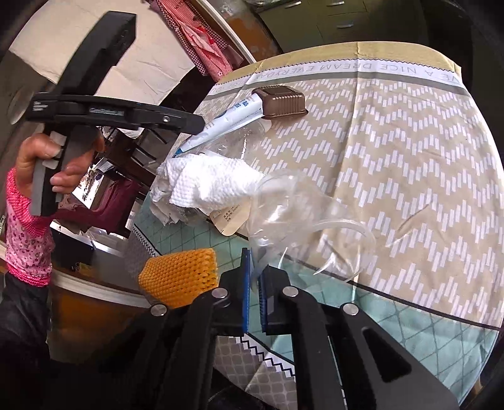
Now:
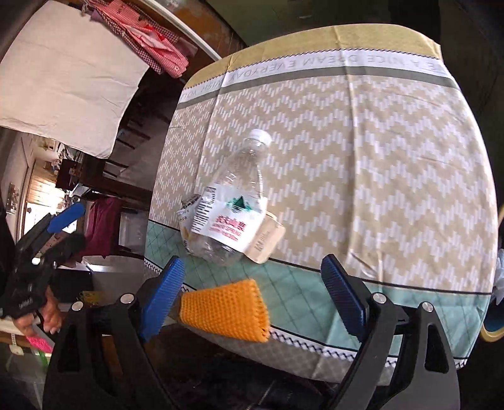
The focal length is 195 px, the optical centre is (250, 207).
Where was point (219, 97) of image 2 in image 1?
[240, 92]
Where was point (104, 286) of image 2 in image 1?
[101, 264]
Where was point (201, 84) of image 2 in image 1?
[230, 81]
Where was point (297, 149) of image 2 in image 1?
[293, 134]
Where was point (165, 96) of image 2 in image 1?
hidden
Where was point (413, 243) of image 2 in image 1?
[404, 242]
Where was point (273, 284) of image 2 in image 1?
[232, 262]
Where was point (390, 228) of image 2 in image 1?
[376, 218]
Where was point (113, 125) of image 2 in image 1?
hidden
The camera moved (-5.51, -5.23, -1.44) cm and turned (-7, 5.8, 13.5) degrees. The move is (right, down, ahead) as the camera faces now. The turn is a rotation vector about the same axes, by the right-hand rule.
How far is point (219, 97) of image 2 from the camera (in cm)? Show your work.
Match in image 1: (240, 92)
Lens distortion: too large to triangulate
Depth by eye ~ 33.3 cm
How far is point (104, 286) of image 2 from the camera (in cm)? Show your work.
Match in image 1: (101, 264)
Lens distortion: too large to triangulate
Depth by eye ~ 221.7 cm
